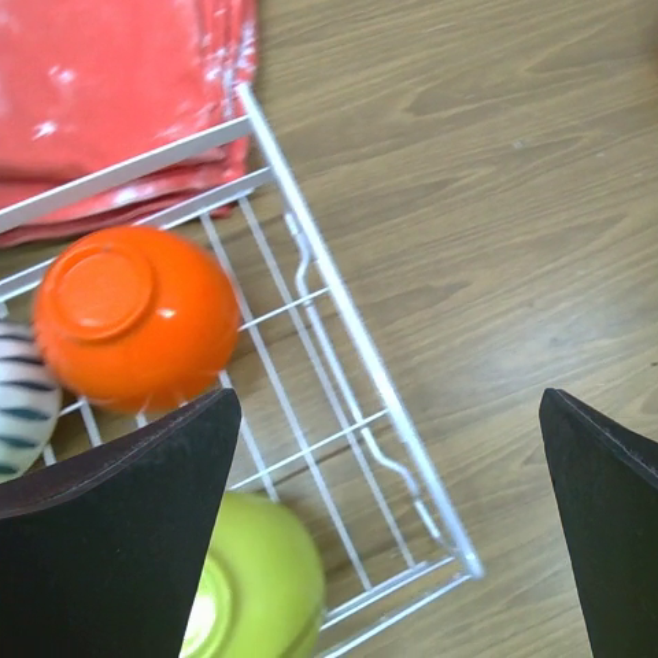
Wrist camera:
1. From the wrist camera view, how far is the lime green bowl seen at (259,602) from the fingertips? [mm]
Measured from the fingertips, the lime green bowl seen at (259,602) is 146 mm away.
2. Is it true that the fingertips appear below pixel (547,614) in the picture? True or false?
False.
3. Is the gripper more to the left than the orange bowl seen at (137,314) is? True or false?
false
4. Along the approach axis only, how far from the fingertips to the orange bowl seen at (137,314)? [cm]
Projected onto the approach axis, the distance from the fingertips to the orange bowl seen at (137,314) comes to 9.7 cm.
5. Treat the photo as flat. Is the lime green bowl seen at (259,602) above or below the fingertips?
The lime green bowl seen at (259,602) appears below the fingertips in the photo.
